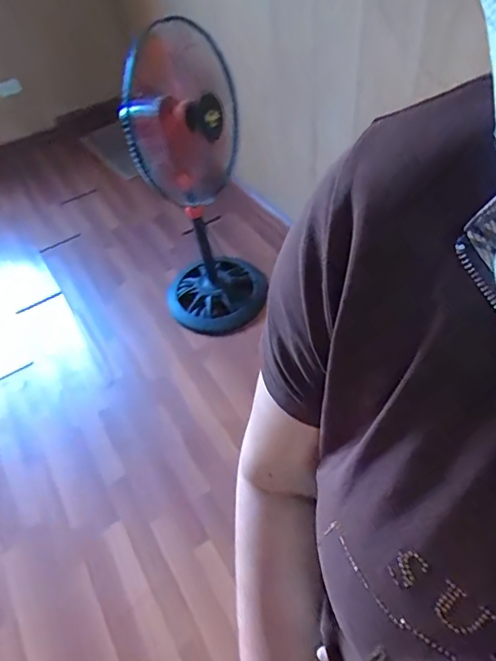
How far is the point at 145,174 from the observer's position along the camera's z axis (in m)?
1.177

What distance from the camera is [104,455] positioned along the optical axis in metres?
1.371

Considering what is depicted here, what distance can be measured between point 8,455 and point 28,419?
0.434ft

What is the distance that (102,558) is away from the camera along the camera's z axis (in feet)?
3.793

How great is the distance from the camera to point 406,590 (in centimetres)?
21.2

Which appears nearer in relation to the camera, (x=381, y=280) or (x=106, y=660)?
(x=381, y=280)

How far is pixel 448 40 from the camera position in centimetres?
98.4

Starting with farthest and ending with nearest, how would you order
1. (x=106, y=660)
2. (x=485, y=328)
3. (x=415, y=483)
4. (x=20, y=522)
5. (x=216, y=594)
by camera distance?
(x=20, y=522) → (x=216, y=594) → (x=106, y=660) → (x=415, y=483) → (x=485, y=328)

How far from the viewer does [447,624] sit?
20.3 cm

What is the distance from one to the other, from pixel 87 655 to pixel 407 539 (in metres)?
1.136

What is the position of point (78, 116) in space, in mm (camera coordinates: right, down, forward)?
(-836, -1055, 2264)

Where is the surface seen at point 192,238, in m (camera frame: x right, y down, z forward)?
(-0.235, -0.390, 1.951)

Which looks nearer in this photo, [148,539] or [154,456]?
[148,539]

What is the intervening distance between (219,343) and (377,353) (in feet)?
4.734

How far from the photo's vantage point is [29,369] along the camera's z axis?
157.9cm

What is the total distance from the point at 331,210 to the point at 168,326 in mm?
1502

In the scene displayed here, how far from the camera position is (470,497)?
192mm

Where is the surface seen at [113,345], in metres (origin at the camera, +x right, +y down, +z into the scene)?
(-0.483, 0.056, 1.647)

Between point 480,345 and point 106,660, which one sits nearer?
point 480,345

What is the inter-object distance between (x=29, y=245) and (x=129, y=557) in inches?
53.79

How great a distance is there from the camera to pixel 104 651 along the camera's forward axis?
1.050 meters

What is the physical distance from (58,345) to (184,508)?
752 millimetres

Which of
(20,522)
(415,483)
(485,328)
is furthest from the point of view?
(20,522)
